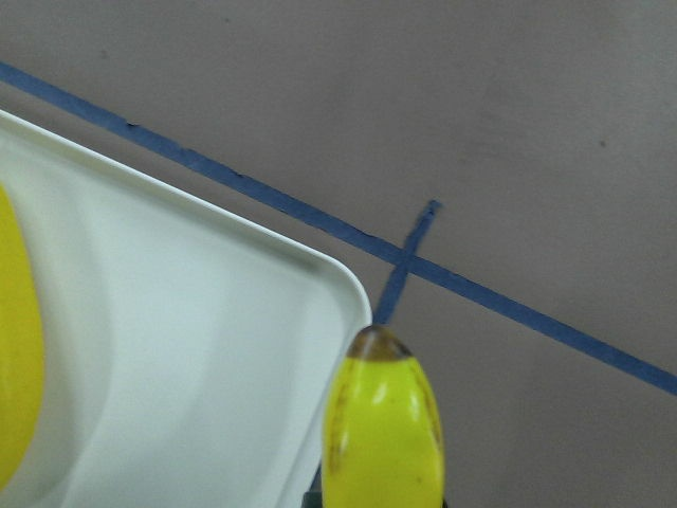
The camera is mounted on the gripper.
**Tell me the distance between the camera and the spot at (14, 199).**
0.258 m

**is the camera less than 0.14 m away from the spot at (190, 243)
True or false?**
false

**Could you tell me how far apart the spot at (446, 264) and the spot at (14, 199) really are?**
0.233 m

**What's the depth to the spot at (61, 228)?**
0.258 m

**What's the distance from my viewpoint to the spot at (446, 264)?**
0.269 m

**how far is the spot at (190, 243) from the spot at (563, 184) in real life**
0.209 m

